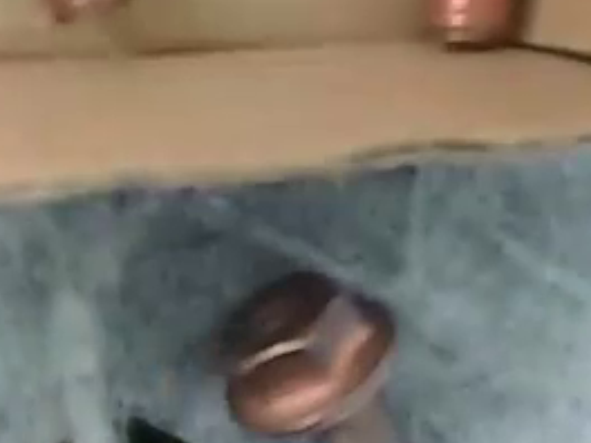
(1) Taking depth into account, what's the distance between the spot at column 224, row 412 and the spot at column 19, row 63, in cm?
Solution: roughly 5.1 centimeters
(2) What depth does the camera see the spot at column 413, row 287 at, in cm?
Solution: roughly 13.1 centimeters
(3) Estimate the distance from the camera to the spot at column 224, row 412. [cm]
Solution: roughly 13.1 centimeters
